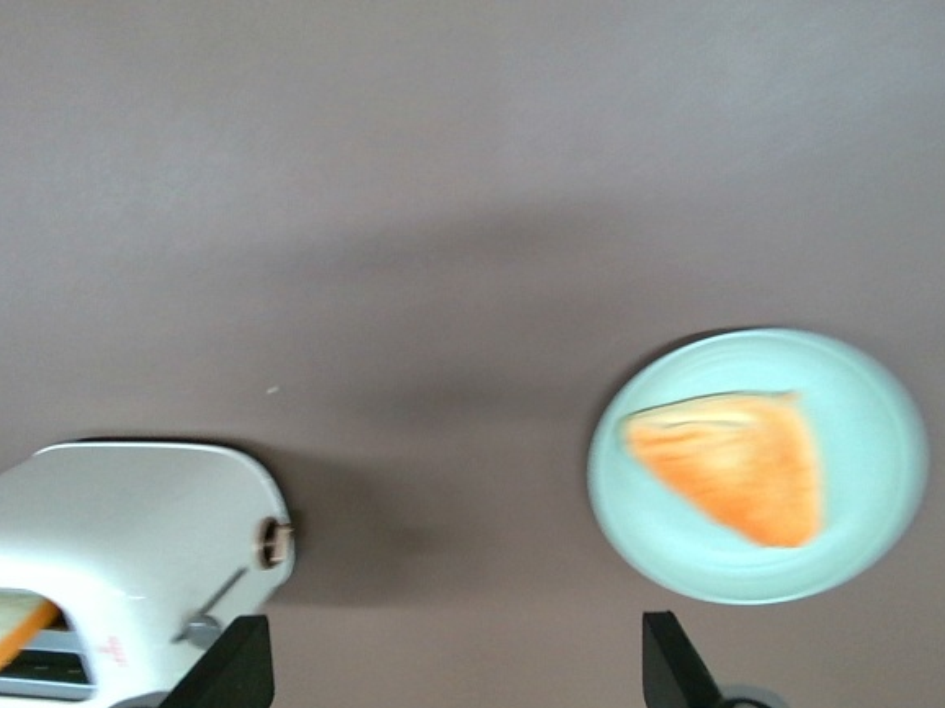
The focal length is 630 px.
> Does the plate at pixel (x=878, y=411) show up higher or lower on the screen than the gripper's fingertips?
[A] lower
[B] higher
[B]
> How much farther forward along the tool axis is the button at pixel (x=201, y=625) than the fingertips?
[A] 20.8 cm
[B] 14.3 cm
[A]
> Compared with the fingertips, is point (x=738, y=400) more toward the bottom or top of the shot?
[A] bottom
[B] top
[B]
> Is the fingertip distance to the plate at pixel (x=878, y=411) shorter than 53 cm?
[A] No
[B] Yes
[B]
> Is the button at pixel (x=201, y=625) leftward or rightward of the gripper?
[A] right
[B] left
[B]
